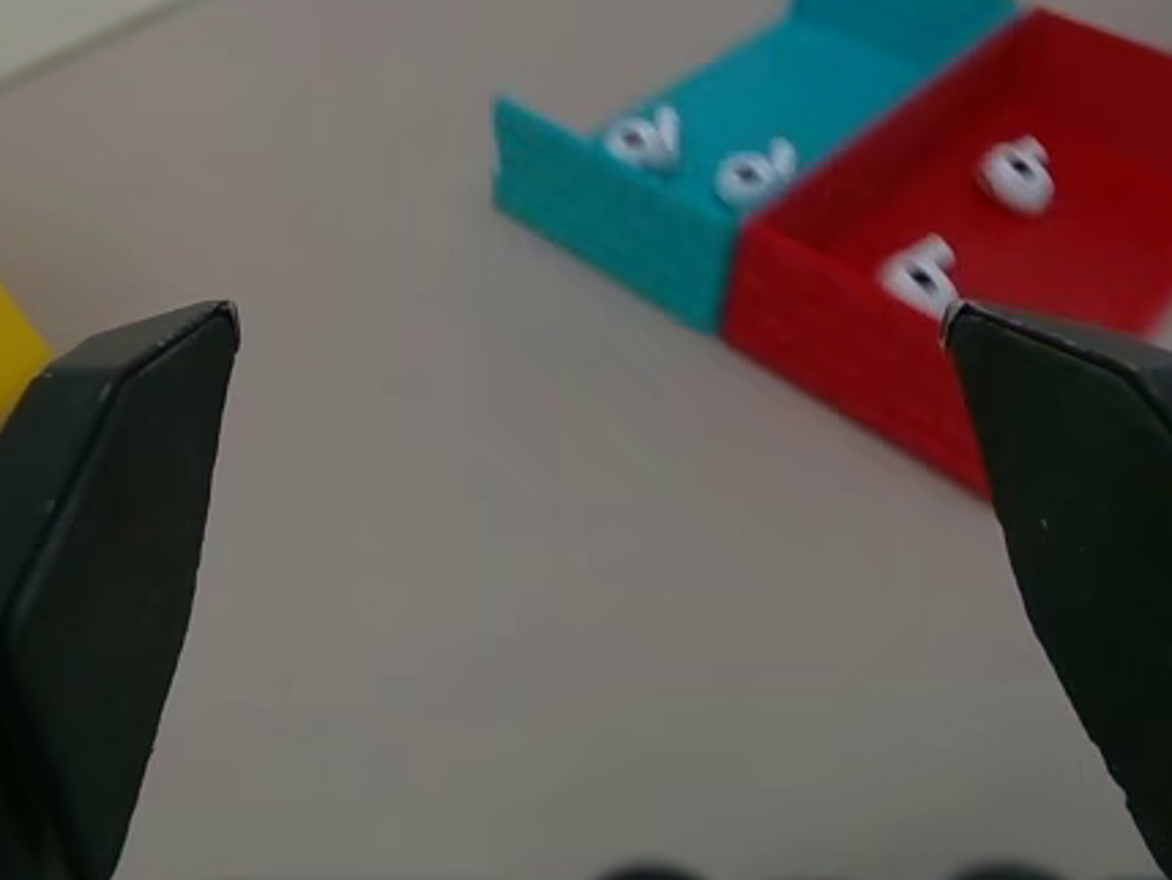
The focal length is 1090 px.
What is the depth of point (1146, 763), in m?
0.072
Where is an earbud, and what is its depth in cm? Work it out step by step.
Location: (1014, 170)
Opposite edges: (1008, 144), (1023, 210)
Size in pixels = sqrt((1023 - 1008)^2 + (210 - 144)^2) = 68 px
True size ≈ 1.8 cm
Depth = focal length * true size / size in pixels = 1090 * 1.8 / 68 = 28.9 cm
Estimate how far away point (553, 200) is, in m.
0.265
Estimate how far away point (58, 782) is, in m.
0.064
